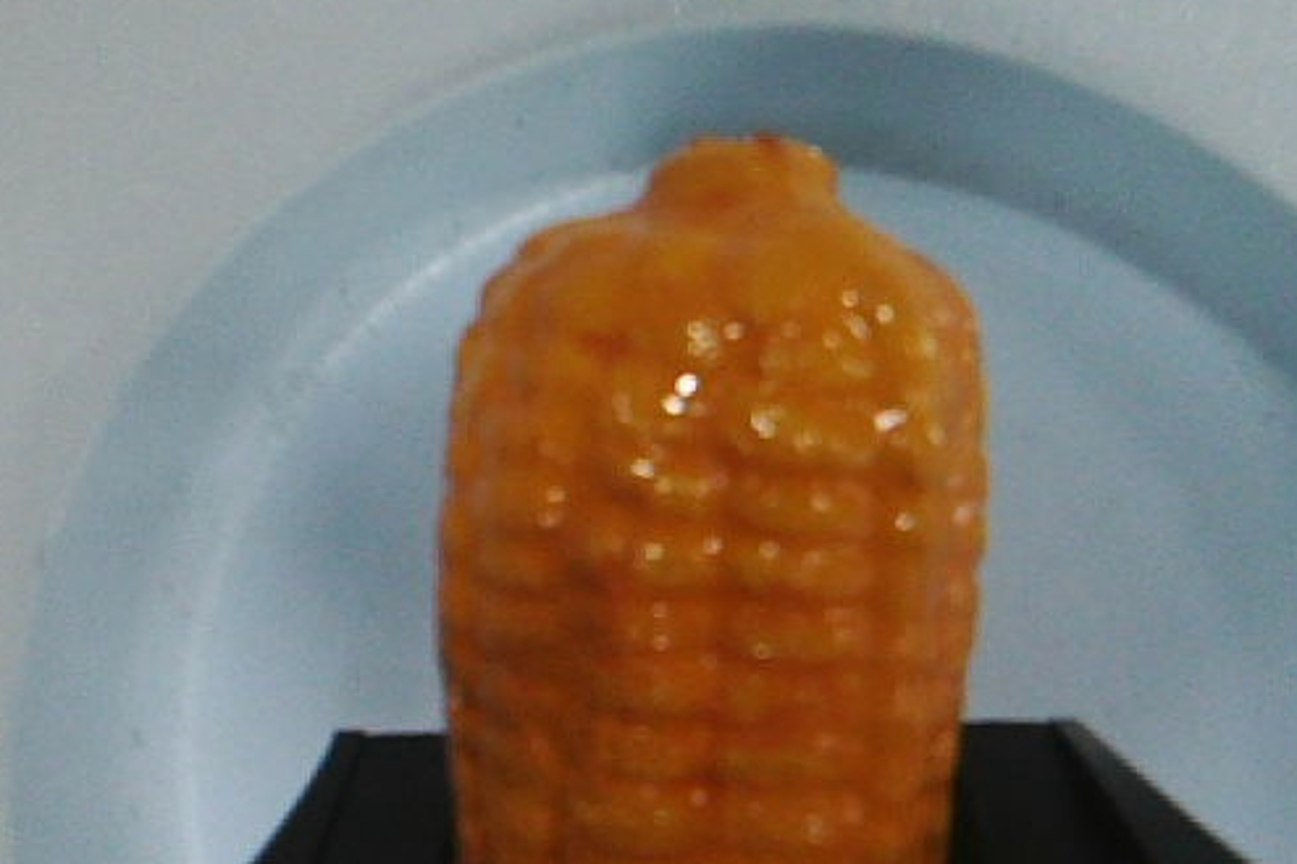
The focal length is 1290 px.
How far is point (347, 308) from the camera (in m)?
0.17
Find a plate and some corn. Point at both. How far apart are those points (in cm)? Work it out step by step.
Plate: pixel (1264, 560), depth ≈ 16.0 cm
Corn: pixel (715, 500), depth ≈ 8.4 cm
Offset across the image ≈ 7.0 cm
Depth offset = 16.0 - 8.4 = 7.6 cm
Distance = √(offset across the image² + depth offset²) = √(7.0² + 7.6²) = 10.3 cm
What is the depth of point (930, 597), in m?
0.09
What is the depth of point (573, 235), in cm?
9.1
